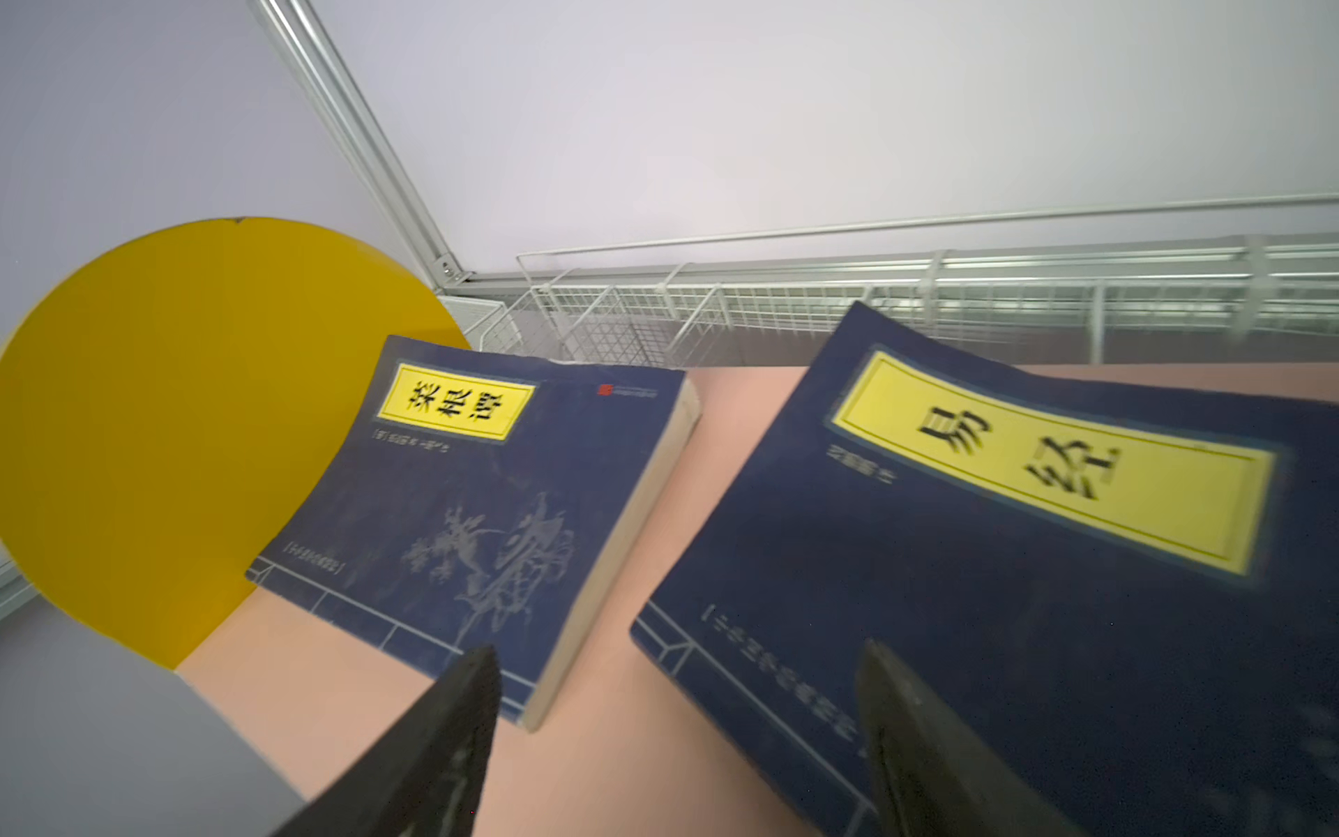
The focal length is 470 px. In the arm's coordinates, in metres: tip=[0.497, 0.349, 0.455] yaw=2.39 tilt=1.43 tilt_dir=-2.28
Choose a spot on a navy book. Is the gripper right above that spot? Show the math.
Navy book: at (457, 538)
Going straight down, the gripper lands at: (710, 736)
Offset right in the image ~ -0.094 m
Offset up in the image ~ 0.075 m
Image right, in the arm's axes = (cos(yaw), sin(yaw)) = (cos(2.39), sin(2.39)) = (-0.731, 0.683)
Image up, in the arm's axes = (-sin(yaw), cos(yaw)) = (-0.683, -0.731)
Move = offset right * image right + offset up * image up = -0.094 * (-0.731, 0.683) + 0.075 * (-0.683, -0.731) = (0.017, -0.119) m
Target = tip + move = (0.497, 0.349) + (0.017, -0.119) = (0.514, 0.230) m
Length of the move = sqrt(0.017**2 + (-0.119)**2) = 0.120 m
Lined up (within 0.02 m)? 0.120 >= 0.02, so no
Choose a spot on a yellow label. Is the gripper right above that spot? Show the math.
Yellow label: at (434, 399)
Going straight down, the gripper lands at: (710, 736)
Offset right in the image ~ -0.128 m
Offset up in the image ~ 0.151 m
Image right, in the arm's axes = (cos(yaw), sin(yaw)) = (cos(2.39), sin(2.39)) = (-0.731, 0.683)
Image up, in the arm's axes = (-sin(yaw), cos(yaw)) = (-0.683, -0.731)
Move = offset right * image right + offset up * image up = -0.128 * (-0.731, 0.683) + 0.151 * (-0.683, -0.731) = (-0.010, -0.198) m
Target = tip + move = (0.497, 0.349) + (-0.010, -0.198) = (0.487, 0.151) m
Length of the move = sqrt((-0.010)**2 + (-0.198)**2) = 0.198 m
Lined up (within 0.02 m)? 0.198 >= 0.02, so no
